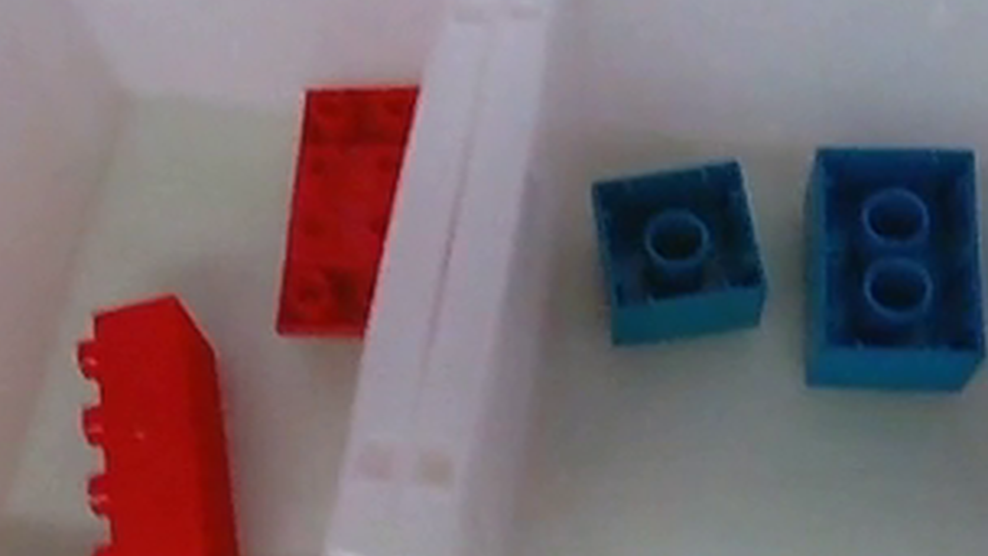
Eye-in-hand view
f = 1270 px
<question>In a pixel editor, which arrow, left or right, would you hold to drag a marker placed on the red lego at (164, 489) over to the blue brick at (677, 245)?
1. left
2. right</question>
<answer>2. right</answer>
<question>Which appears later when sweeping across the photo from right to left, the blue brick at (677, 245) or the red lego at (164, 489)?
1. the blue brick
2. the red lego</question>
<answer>2. the red lego</answer>
